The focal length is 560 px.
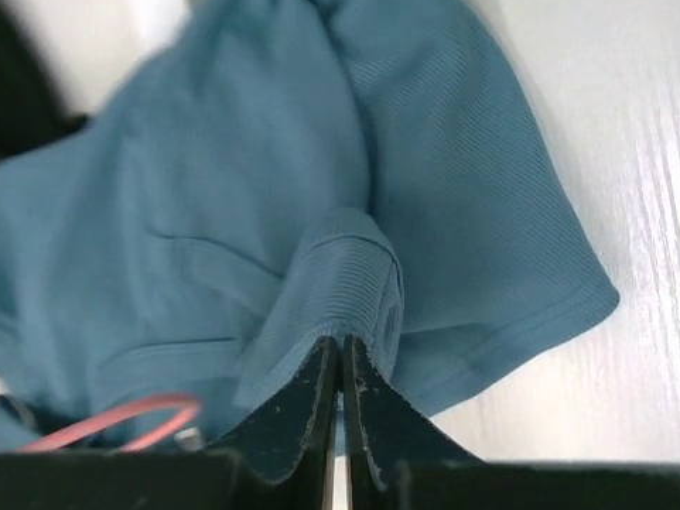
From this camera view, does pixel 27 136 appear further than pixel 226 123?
Yes

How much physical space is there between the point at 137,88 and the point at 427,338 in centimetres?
15.4

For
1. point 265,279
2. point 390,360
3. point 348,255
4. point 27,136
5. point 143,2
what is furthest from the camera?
point 27,136

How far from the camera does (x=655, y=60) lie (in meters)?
0.193

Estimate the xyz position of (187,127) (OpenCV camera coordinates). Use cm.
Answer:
(-5.6, -4.7, 20.7)

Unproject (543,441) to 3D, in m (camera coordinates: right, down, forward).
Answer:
(0.086, 0.079, 0.230)

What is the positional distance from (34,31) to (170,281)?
17.0 centimetres

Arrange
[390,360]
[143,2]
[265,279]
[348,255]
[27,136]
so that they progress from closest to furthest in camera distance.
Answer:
[348,255], [390,360], [265,279], [143,2], [27,136]

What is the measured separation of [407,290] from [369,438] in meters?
0.134

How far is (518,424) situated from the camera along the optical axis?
233mm

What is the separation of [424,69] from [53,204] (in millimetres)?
178

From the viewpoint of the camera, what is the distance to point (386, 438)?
80 millimetres

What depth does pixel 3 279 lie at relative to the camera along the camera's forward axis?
11.12 inches

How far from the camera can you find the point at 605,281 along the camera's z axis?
0.199 m

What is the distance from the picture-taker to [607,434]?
219 mm

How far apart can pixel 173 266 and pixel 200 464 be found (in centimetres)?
19.6

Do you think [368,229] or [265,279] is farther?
[265,279]

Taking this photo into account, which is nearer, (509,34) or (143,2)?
(509,34)

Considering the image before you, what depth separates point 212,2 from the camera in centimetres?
21.1

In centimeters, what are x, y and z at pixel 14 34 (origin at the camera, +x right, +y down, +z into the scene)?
(-16.6, -11.2, 28.7)

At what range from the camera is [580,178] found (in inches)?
8.18

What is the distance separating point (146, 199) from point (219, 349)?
0.242 feet

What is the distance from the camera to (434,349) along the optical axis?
22.2 cm
